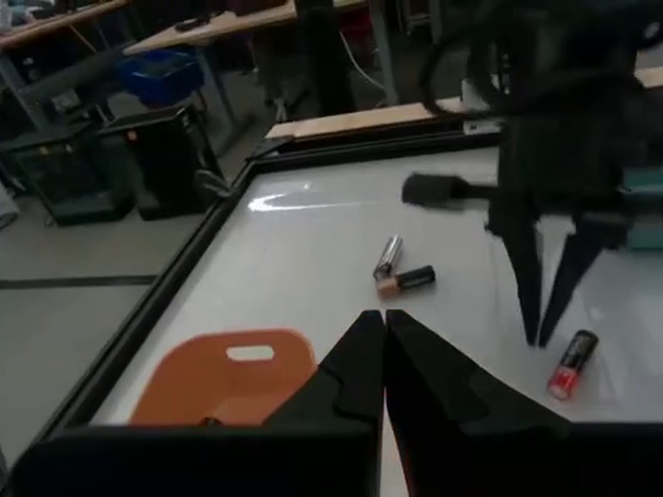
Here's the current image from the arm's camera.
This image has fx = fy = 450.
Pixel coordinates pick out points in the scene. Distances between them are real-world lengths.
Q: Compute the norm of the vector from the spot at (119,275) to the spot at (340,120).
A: 1.81 metres
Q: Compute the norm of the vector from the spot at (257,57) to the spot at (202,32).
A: 0.60 metres
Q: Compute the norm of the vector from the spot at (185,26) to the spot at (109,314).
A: 1.99 metres
